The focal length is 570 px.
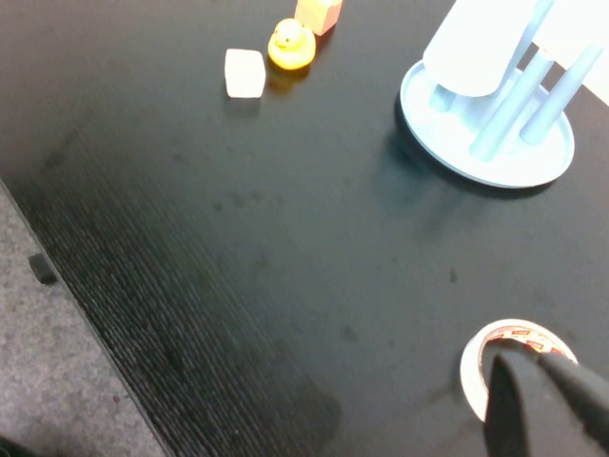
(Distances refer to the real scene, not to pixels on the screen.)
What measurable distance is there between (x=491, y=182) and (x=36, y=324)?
2.905 ft

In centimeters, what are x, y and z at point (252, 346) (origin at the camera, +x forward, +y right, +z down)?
(42.7, -3.3, 8.2)

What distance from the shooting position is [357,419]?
412mm

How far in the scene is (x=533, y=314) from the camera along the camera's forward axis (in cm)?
49.5

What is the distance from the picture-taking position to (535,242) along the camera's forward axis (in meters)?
0.54

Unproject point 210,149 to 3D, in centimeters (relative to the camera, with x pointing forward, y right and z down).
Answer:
(52.3, -7.8, -7.9)

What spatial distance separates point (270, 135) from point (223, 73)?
9.0cm

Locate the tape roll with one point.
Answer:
[472, 369]

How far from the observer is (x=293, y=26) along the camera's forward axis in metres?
0.59

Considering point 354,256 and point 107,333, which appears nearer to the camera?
point 107,333

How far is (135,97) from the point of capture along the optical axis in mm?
538

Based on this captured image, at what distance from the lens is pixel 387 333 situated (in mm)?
455

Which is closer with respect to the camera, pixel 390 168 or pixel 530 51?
pixel 390 168

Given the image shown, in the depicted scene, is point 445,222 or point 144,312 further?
point 445,222

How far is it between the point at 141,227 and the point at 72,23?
0.826 feet

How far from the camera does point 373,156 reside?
0.56 m

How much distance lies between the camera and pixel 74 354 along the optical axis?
3.499 feet

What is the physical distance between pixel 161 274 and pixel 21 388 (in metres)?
0.73
